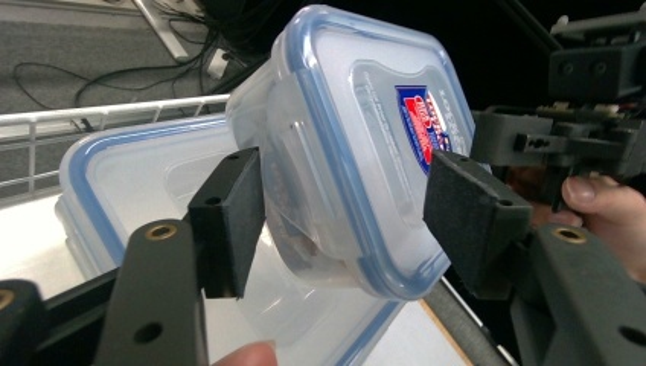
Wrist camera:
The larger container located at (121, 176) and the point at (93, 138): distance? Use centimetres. 1.8
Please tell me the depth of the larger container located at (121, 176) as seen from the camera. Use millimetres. 115
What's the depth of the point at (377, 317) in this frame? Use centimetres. 14.6
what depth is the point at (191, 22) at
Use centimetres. 177.4
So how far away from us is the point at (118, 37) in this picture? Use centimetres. 144.2
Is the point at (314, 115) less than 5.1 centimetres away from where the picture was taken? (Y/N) N
